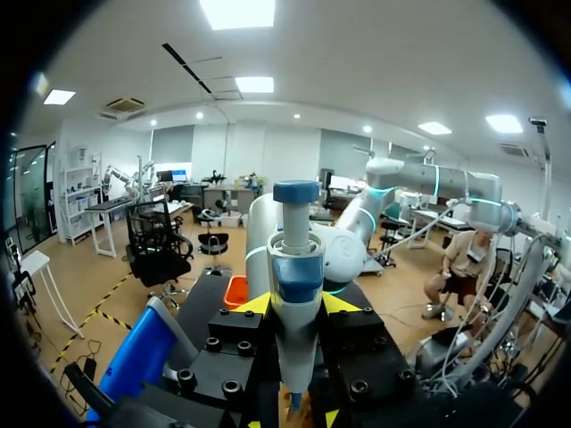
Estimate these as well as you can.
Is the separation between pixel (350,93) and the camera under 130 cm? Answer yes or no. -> No.
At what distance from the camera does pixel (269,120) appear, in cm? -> 452.0 cm.
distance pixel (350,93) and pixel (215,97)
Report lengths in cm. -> 251.3 cm.
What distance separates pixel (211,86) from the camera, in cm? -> 232.7 cm.
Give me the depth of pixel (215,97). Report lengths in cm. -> 287.4 cm.
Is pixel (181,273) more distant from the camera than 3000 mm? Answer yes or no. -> No.
